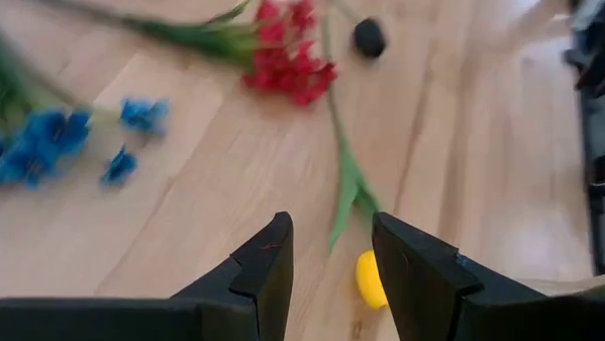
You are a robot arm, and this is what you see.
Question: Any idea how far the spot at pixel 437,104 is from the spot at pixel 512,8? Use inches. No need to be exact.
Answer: about 11 inches

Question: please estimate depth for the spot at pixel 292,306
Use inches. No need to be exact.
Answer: about 10 inches

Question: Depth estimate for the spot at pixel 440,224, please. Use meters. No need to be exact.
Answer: about 0.32 meters

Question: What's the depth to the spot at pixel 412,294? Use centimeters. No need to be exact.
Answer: about 7 centimeters

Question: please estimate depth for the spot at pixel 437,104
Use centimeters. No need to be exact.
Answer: about 38 centimeters

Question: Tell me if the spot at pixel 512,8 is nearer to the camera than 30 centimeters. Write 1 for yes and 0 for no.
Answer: 0

